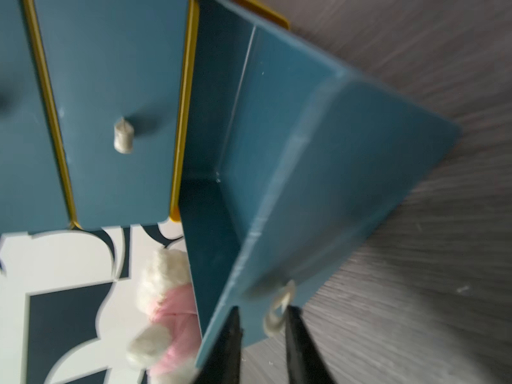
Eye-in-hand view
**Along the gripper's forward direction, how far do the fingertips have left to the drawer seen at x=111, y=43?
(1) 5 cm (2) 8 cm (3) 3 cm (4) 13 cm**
(2)

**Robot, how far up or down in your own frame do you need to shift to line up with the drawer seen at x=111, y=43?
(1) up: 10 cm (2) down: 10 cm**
(1)

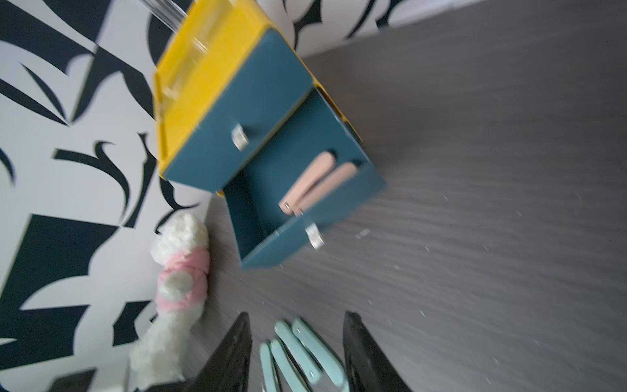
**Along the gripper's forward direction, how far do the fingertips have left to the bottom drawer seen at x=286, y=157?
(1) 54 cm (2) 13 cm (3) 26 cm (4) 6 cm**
(3)

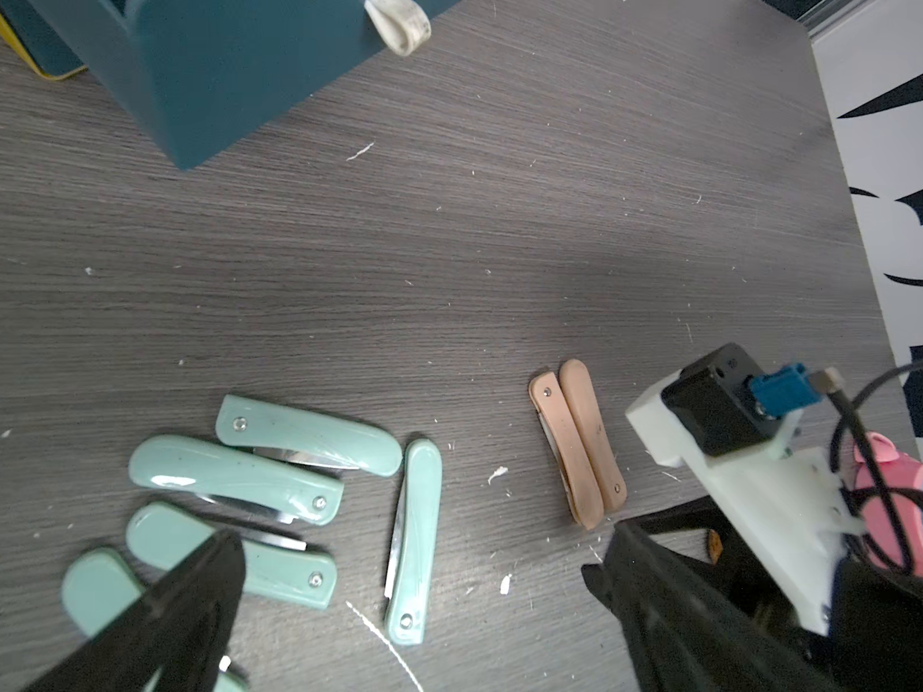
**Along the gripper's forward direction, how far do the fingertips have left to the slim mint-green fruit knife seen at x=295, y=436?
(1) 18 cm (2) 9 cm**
(2)

